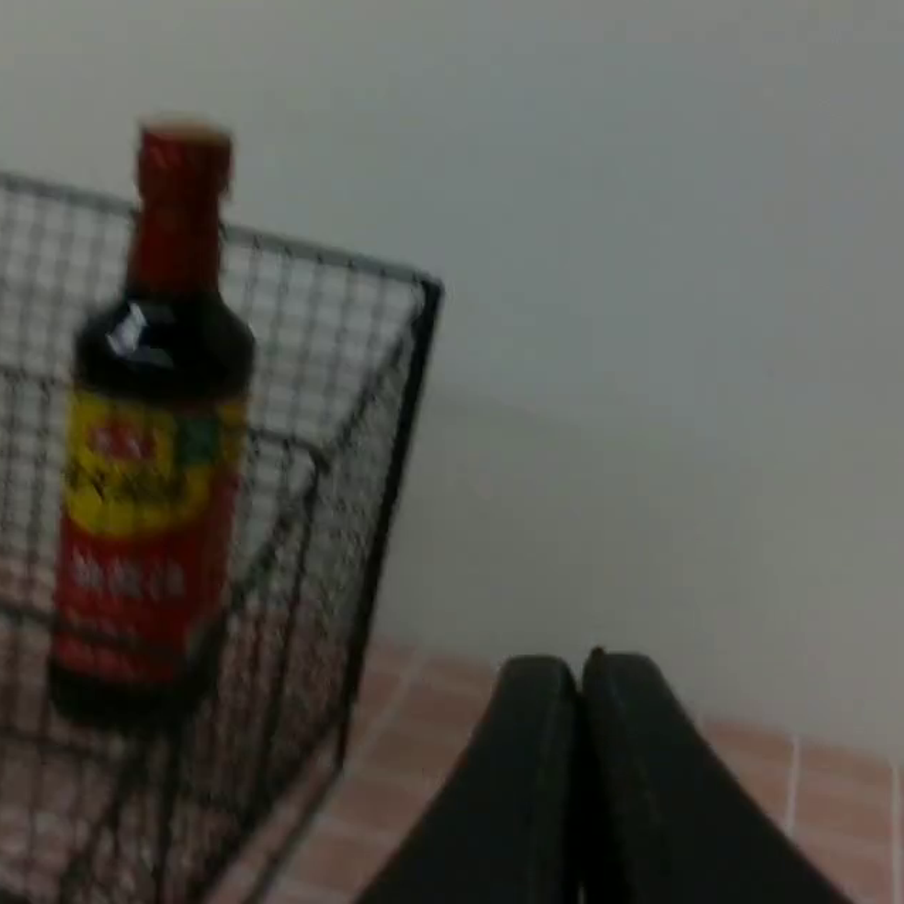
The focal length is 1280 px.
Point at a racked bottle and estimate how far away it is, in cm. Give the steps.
Position in the image: (163, 367)
Opposite edges: (70, 417), (243, 434)
Size in the image = √((243 - 70)² + (434 - 417)²) = 174 px
Actual size ≈ 6.0 cm
Depth = focal length · actual size / size in the image = 1280 · 6.0 / 174 = 44.1 cm
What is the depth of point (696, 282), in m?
0.586
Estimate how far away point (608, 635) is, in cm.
67.2
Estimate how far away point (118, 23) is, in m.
0.586
